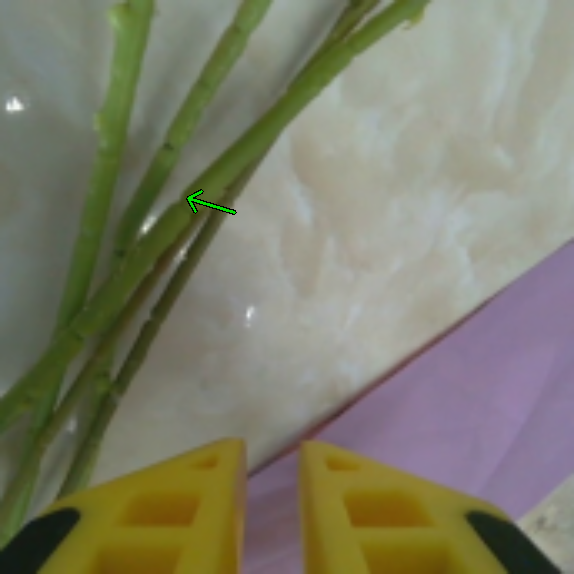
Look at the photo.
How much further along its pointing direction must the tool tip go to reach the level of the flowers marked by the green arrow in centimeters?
2.9
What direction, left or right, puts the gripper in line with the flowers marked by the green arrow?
left
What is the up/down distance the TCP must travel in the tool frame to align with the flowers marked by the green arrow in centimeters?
up 4.6
